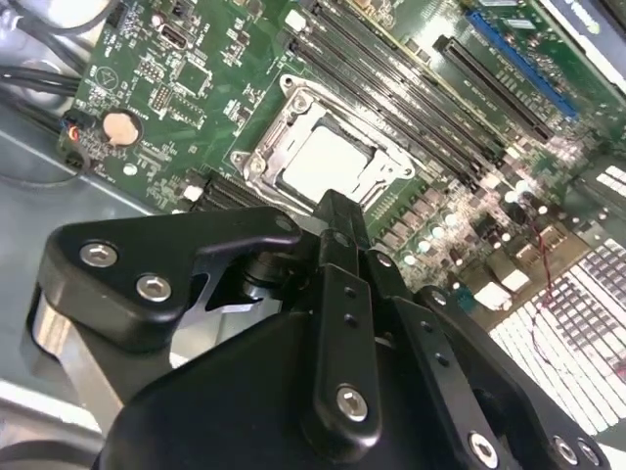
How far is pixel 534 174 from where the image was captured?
25.8 centimetres

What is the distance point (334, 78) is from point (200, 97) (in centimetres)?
7.9

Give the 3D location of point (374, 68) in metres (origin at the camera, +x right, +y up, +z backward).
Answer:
(0.036, 0.094, -0.219)

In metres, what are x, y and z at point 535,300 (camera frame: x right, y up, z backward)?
(0.153, -0.046, -0.262)

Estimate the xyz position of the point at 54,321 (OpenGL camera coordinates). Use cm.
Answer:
(-4.7, -1.6, -7.0)

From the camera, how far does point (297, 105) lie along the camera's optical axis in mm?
226

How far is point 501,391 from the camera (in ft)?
0.302

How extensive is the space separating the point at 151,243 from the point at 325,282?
40mm

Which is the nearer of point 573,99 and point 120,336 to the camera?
point 120,336

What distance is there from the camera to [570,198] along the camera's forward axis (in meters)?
0.265

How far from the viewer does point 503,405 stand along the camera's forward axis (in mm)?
91

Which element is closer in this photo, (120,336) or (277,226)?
(120,336)

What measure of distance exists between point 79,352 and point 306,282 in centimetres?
6.2

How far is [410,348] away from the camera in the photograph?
0.085 m

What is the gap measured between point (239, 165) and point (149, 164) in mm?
58

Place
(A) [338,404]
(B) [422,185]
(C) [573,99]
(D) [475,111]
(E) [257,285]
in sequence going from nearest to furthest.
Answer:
1. (A) [338,404]
2. (E) [257,285]
3. (C) [573,99]
4. (D) [475,111]
5. (B) [422,185]

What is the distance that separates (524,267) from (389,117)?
0.481 feet

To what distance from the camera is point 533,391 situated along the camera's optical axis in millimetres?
91

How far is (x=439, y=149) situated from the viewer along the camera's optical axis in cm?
24.6

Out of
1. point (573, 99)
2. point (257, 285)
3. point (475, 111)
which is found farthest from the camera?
point (475, 111)

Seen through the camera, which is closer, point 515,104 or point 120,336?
point 120,336

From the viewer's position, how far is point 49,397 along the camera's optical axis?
0.138 m

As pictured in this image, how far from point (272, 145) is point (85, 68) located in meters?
0.121
